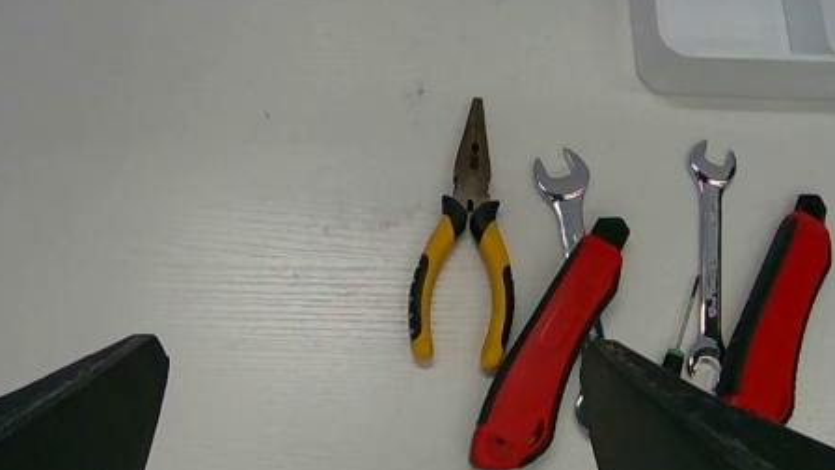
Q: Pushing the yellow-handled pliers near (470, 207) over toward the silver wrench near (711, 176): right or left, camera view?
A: right
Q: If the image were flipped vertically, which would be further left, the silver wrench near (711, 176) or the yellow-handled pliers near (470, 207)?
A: the yellow-handled pliers
